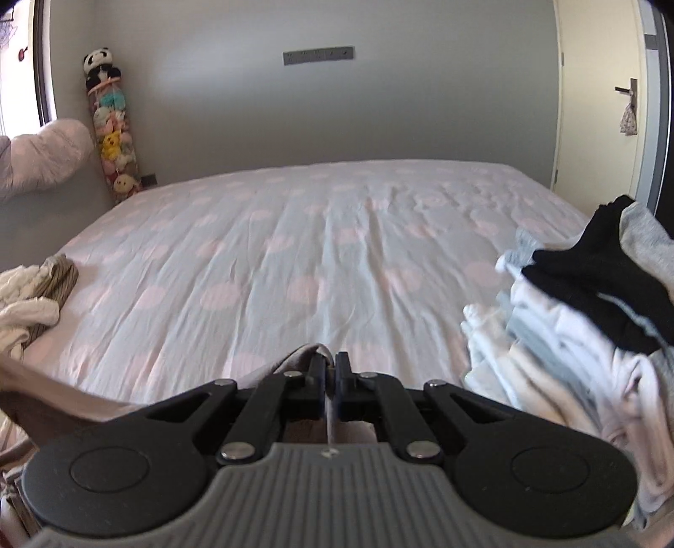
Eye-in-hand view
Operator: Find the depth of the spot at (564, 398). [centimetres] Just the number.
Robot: 17.2
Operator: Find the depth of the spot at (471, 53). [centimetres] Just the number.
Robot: 144.9
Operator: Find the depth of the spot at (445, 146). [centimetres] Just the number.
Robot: 180.2
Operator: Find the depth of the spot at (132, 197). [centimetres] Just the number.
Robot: 119.4
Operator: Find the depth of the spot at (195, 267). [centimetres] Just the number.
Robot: 57.3
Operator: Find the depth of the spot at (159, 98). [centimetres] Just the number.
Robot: 163.8
